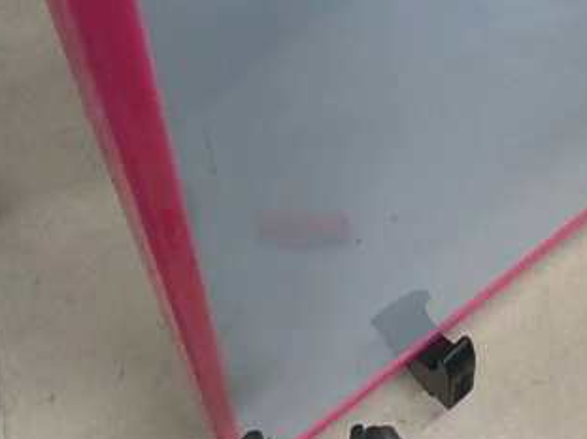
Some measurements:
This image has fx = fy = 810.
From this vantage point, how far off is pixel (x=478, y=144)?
About 16.3 cm
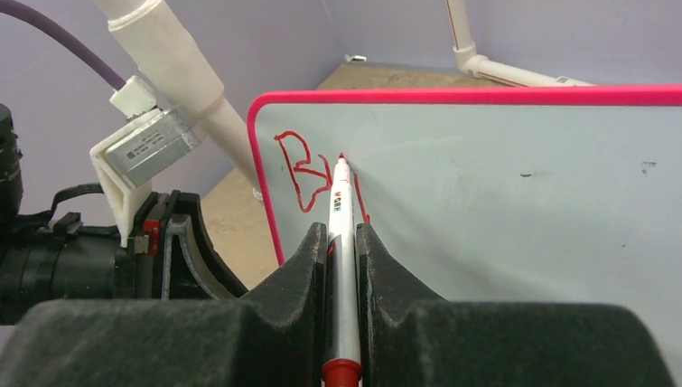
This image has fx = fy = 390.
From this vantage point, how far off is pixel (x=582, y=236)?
About 15.3 cm
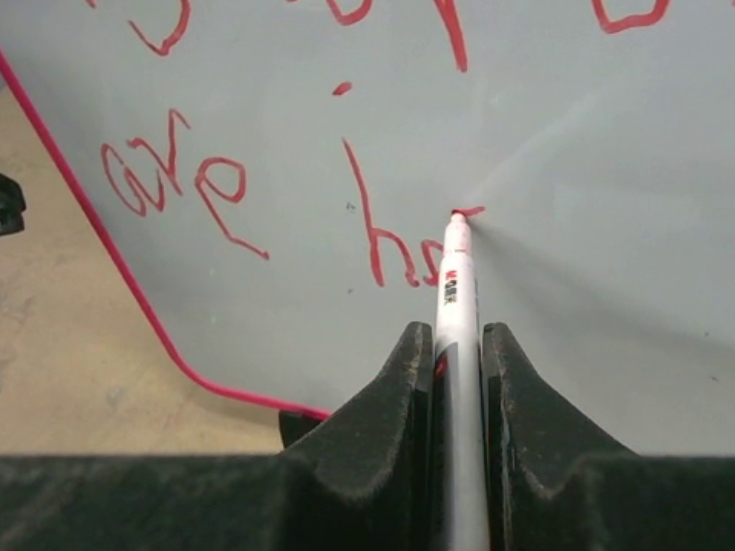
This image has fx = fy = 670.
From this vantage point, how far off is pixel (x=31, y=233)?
About 53.3 cm
